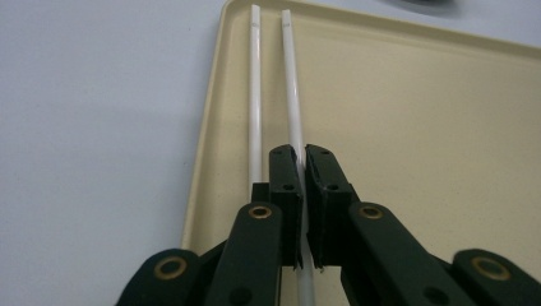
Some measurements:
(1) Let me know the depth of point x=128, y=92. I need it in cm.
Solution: ~14.4 cm
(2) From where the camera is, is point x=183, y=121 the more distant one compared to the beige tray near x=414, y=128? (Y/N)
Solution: N
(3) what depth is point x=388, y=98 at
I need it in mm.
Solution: ~184 mm
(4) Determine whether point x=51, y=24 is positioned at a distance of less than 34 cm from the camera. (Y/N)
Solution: Y
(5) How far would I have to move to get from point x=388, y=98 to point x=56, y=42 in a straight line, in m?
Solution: ~0.203 m
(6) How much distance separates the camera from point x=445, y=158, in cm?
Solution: ~16.0 cm
